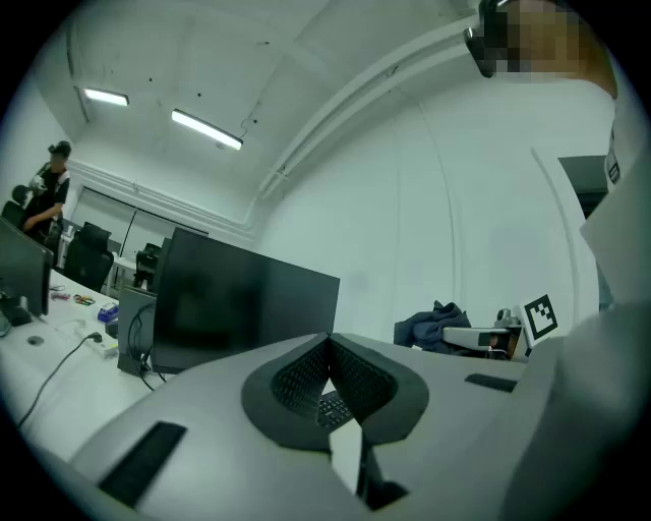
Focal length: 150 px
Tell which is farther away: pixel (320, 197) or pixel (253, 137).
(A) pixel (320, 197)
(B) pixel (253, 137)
B

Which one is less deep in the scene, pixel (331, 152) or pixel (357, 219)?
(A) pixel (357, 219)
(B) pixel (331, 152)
A

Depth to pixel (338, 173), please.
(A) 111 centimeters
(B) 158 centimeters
B

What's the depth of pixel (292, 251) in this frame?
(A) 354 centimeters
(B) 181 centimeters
B

